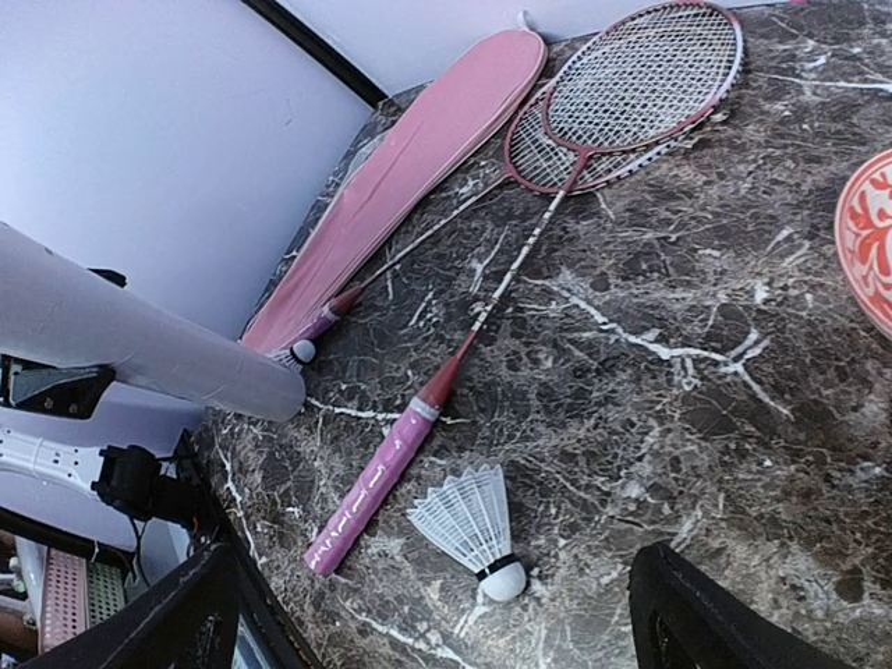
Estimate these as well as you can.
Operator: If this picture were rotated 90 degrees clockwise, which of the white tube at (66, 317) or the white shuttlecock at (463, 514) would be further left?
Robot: the white shuttlecock
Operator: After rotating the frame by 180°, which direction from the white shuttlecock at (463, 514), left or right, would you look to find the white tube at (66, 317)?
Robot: right
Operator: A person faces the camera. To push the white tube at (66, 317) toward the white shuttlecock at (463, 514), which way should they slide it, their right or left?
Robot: left
